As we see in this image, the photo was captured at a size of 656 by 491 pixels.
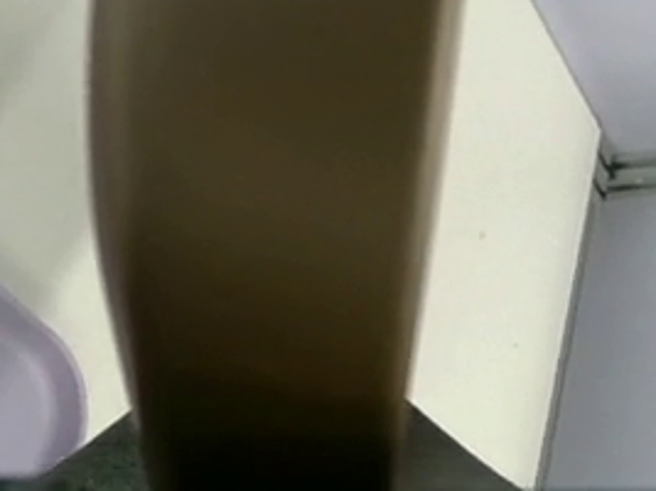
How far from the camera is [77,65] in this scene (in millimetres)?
353

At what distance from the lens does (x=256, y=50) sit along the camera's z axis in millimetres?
50

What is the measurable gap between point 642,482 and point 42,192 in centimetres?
54.6

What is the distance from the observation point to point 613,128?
0.852 metres

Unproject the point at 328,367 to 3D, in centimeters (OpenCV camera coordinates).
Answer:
(0.0, 0.7, 5.6)

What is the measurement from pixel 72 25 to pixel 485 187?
1.113 feet

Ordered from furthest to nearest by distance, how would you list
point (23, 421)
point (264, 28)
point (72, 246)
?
point (72, 246) > point (23, 421) > point (264, 28)

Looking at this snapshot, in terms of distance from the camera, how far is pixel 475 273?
60.4cm

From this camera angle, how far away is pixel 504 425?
0.626m

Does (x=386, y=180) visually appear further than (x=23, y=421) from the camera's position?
No

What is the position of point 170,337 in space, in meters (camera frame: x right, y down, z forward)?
(-0.009, 0.005, 0.056)

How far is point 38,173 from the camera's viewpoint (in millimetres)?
336

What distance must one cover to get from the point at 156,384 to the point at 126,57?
0.019 metres

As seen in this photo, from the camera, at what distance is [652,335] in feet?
2.577

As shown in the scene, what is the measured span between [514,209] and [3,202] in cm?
41.0

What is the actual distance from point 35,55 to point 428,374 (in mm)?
301

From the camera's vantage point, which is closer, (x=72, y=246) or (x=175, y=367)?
(x=175, y=367)

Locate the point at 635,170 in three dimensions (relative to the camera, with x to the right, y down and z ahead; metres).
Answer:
(0.274, -0.068, 0.866)

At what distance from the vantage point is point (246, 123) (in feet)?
0.167

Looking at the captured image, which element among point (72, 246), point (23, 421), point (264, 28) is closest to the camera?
point (264, 28)

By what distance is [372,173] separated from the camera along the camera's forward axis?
52mm

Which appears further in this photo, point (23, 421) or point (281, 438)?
point (23, 421)
